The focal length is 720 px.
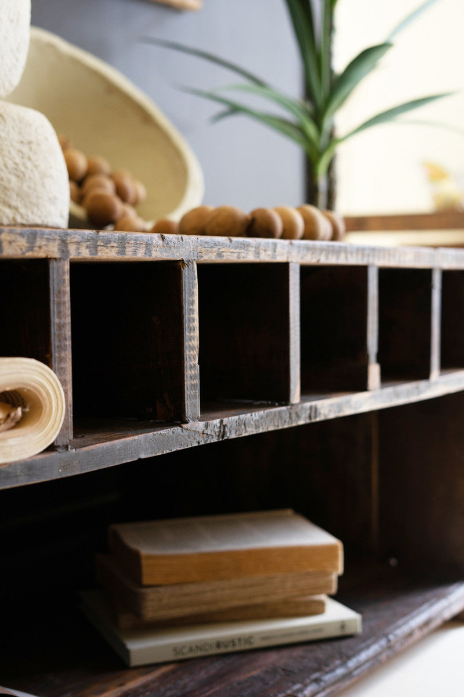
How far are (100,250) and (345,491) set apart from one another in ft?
2.67

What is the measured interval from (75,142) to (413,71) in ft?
4.48

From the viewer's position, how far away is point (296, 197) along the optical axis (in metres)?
1.83

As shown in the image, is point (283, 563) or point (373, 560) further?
point (373, 560)

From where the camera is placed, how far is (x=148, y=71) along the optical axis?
1.43 m

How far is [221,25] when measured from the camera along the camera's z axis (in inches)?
62.6

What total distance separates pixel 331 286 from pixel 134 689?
0.54 m

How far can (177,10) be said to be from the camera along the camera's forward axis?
58.3 inches

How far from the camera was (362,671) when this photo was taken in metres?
0.88

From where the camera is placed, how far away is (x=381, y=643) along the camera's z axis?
36.7 inches

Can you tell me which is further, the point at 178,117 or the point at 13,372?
the point at 178,117

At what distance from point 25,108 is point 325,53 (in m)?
0.85

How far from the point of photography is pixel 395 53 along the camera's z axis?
7.06 ft

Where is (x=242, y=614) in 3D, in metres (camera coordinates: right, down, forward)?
(0.01, 0.35, 0.94)

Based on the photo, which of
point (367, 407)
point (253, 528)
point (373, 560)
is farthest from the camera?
point (373, 560)

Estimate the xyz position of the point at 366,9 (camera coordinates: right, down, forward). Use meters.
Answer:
(0.39, -0.99, 2.09)

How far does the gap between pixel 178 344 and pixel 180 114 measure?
38.6 inches

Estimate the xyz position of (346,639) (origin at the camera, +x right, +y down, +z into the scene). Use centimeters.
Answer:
(15, 38, 95)

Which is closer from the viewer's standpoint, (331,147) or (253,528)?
(253,528)

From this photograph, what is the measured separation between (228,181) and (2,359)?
47.0 inches

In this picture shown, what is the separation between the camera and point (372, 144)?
225 centimetres

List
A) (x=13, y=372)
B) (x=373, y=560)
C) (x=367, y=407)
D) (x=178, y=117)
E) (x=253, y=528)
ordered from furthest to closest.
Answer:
(x=178, y=117)
(x=373, y=560)
(x=253, y=528)
(x=367, y=407)
(x=13, y=372)

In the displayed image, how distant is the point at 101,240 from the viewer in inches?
22.7
